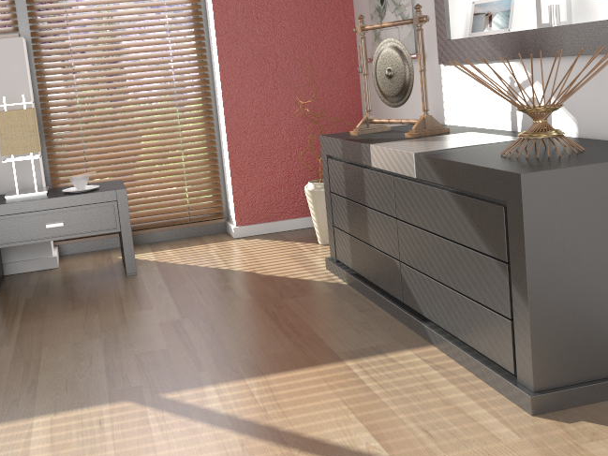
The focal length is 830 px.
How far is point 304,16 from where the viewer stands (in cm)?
455

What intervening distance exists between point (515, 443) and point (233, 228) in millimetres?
2819

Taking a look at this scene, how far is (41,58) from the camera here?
439cm

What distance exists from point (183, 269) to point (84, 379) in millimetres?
1410

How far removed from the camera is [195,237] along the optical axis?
4.77 m

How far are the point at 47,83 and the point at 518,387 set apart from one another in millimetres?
3200

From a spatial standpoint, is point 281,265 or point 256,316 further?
point 281,265

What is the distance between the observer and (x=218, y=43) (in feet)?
14.6

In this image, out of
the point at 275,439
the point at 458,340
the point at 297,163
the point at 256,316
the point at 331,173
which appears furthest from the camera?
the point at 297,163

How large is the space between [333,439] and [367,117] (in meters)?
1.73

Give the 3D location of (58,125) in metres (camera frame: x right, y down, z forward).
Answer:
(-1.34, -0.56, 4.45)

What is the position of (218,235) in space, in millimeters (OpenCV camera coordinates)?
(-491, 42, 4764)

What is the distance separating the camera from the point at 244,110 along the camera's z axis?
4.55m

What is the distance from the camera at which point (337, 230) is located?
3.58 meters

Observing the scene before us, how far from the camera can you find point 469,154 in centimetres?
250

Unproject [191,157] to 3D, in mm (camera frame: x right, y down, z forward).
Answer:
(-641, -400, 4698)

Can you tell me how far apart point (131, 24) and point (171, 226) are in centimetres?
115

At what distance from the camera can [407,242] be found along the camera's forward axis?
2.81 metres

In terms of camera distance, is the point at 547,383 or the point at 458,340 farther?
the point at 458,340

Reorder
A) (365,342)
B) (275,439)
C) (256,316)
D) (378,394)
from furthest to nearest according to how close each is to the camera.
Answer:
1. (256,316)
2. (365,342)
3. (378,394)
4. (275,439)

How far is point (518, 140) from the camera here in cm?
237

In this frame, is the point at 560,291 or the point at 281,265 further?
the point at 281,265

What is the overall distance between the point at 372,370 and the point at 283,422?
412 mm
